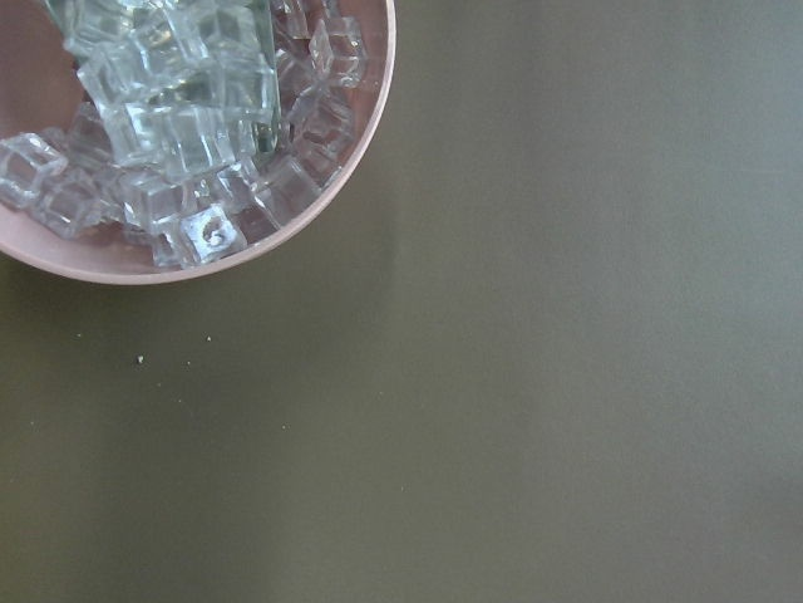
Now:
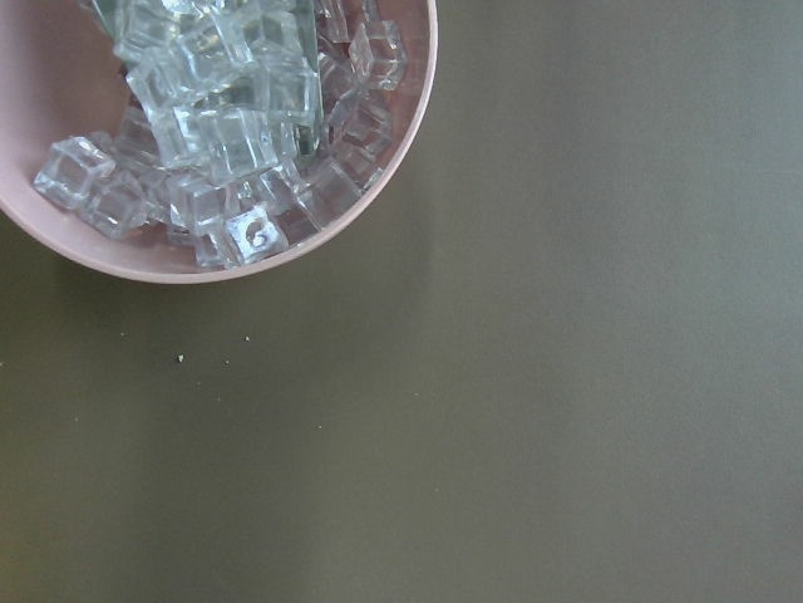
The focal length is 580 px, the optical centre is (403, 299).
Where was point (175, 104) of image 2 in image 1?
[127, 101]
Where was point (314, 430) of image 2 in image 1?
[278, 431]
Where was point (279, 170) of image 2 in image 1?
[237, 168]
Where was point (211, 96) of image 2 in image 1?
[166, 92]
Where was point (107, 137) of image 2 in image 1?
[59, 133]
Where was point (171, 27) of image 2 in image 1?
[124, 21]
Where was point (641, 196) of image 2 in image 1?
[603, 194]
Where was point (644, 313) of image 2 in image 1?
[606, 310]
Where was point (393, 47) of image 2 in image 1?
[353, 43]
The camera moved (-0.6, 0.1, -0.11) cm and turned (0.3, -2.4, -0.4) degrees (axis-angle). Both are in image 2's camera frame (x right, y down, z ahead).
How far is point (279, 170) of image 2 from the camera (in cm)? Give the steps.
In image 1: (237, 168)
Lens distortion: small
Without the rotation = (237, 168) rotated by (-0.3, 2.4, 0.4) degrees = (264, 172)
Shift in x = 264 - 279 = -15 px
Pixels from centre = 264 - 403 = -139 px
Depth = (focal length × move right - pixels from centre × move ahead) / shift = (580 × (-0.6) - (-139) × (-0.11)) / (-15) = (-348 - 15.29) / (-15) = -363.29 / (-15) = 24.2 cm
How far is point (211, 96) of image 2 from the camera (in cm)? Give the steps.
In image 1: (166, 92)
Lens distortion: small
Without the rotation = (166, 92) rotated by (-0.3, 2.4, 0.4) degrees = (196, 97)
Shift in x = 196 - 211 = -15 px
Pixels from centre = 196 - 403 = -207 px
Depth = (focal length × move right - pixels from centre × move ahead) / shift = (580 × (-0.6) - (-207) × (-0.11)) / (-15) = (-348 - 22.77) / (-15) = -370.77 / (-15) = 24.7 cm
